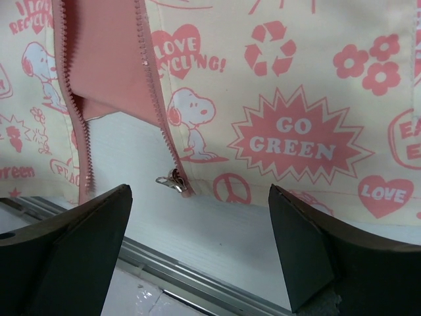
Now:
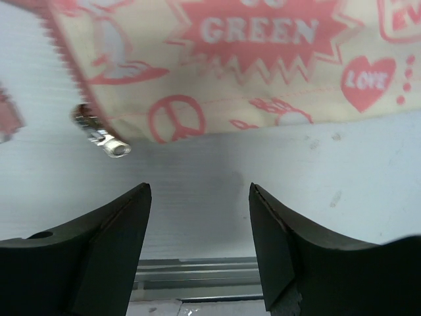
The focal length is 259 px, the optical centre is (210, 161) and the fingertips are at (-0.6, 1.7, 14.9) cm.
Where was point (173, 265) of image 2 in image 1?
[170, 263]
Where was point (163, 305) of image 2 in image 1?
[148, 286]
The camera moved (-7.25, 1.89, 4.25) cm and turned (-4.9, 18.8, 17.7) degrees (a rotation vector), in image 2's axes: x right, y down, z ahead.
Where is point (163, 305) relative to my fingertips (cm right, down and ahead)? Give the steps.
In image 1: (148, 286)
Lens distortion: small
Corrected for the turn = (148, 286) rotated by (4.9, -18.8, -17.7) degrees = (97, 300)
Disparity in x = 97 - 163 = -66 px
Pixels from centre = 97 - 210 = -113 px
Depth = (focal length · move right - pixels from centre · move ahead) / disparity = (259 · (-7.25) - (-113) · 4.25) / (-66) = (-1877.75 - (-480.25)) / (-66) = -1397.5 / (-66) = 21.2 cm
Right of the camera = (x - centre x) · depth / focal length = (163 - 210) · 21.2 / 259 = -3.8 cm
Down from the camera = (y - centre y) · depth / focal length = (305 - 161) · 21.2 / 259 = 11.8 cm
Offset = (right, down, depth) - fingertips = (-3.8, 11.8, 21.2) - (-0.6, 1.7, 14.9) = (-3.2, 10.1, 6.3) cm
Between the fingers? no
